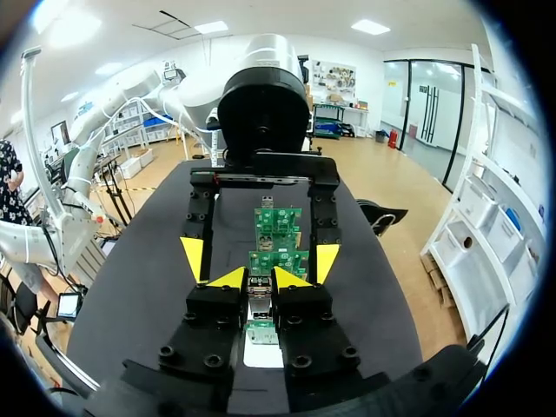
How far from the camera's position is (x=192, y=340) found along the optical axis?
0.168ft

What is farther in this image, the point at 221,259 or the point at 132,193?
the point at 132,193

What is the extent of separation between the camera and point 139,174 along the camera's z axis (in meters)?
2.59

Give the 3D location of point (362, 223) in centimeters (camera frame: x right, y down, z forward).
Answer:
(24.2, 5.2, 42.4)

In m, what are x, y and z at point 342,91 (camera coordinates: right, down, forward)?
(1.755, -2.623, 3.469)

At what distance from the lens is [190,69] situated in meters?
3.21

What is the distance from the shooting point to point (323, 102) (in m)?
3.63

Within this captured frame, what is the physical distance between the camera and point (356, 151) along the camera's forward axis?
3.07m

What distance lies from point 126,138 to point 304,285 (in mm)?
5581

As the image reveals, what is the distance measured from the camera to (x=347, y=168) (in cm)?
246.6

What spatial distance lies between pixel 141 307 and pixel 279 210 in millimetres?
318

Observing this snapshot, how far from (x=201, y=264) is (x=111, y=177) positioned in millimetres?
1632

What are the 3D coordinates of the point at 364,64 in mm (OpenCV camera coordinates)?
(2308, -3319, 2986)

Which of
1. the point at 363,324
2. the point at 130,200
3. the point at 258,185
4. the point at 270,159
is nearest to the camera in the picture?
the point at 270,159

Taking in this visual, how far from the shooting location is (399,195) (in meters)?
1.89

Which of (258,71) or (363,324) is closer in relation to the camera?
(258,71)

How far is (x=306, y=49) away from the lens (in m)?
2.94

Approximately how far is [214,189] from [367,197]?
2.09m

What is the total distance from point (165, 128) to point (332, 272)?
4938mm

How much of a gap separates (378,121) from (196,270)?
17.062ft

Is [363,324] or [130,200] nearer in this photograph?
[363,324]

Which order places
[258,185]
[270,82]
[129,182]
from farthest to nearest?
[129,182] > [258,185] > [270,82]

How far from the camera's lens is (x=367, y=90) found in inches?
133.02
